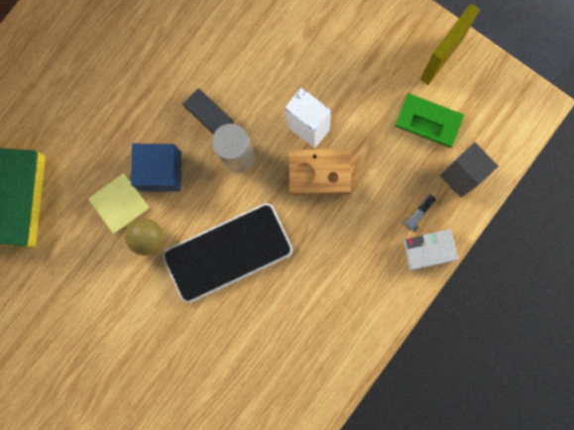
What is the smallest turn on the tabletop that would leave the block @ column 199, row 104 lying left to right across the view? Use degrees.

44°

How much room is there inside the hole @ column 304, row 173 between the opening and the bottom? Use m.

0.004m

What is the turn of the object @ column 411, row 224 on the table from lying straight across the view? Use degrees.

50°

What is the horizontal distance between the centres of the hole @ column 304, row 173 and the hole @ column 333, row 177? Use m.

0.034m

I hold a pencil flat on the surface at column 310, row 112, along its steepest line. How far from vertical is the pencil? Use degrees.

90°

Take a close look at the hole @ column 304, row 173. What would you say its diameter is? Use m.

0.026m

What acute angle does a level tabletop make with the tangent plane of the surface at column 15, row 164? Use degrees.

0°

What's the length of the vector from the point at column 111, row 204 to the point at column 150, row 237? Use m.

0.077m

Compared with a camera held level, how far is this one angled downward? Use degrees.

83°

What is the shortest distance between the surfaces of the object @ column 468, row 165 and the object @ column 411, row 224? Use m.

0.024m

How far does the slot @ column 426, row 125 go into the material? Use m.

0.006m

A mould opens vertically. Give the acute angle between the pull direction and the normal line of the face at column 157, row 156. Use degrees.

0°

